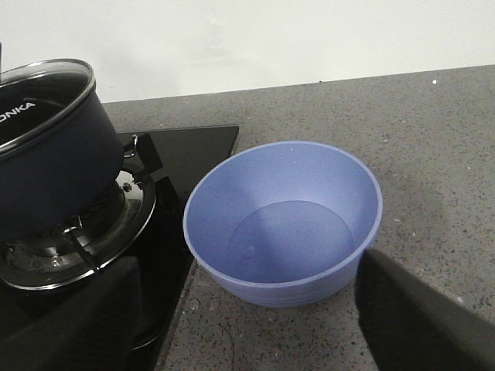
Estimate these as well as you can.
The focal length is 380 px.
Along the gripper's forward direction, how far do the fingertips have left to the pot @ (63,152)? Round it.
8 inches
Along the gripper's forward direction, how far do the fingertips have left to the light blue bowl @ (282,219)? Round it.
8 inches
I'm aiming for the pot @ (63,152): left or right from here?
left
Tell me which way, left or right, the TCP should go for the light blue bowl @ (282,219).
right
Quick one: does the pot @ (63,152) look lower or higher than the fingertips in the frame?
higher
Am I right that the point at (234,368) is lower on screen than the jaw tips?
yes
